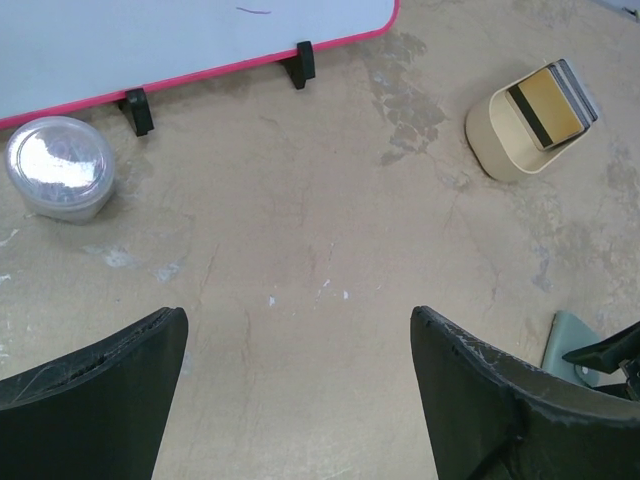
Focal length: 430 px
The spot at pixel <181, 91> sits 36.1 centimeters from the camera.
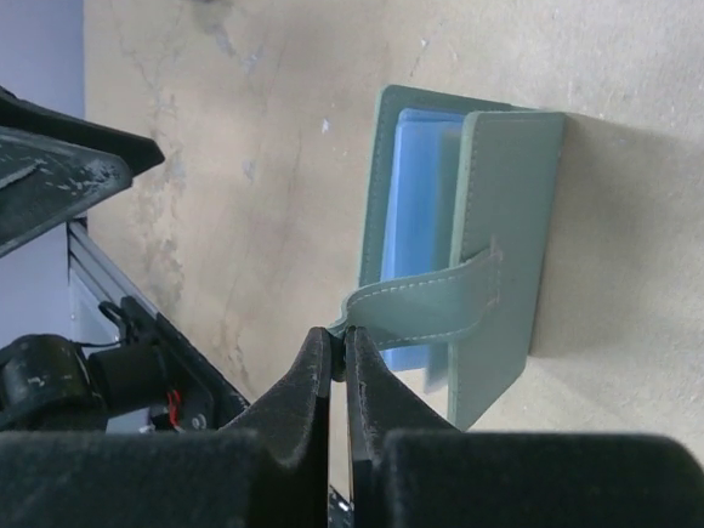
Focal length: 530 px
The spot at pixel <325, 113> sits 30.3 centimeters from the camera.
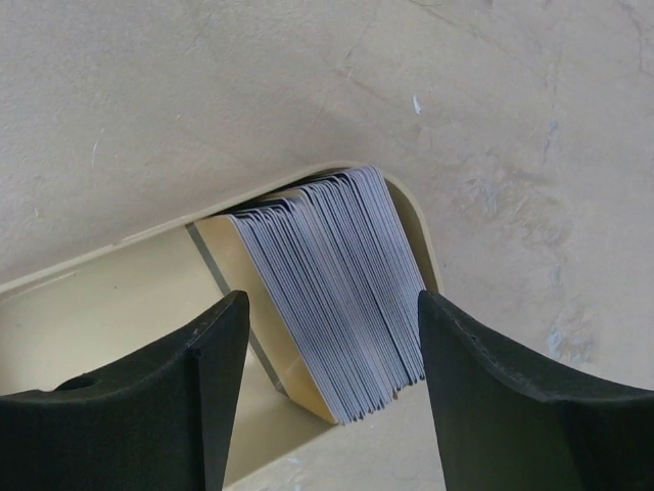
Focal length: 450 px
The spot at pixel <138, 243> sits 17.9 centimeters from the camera.
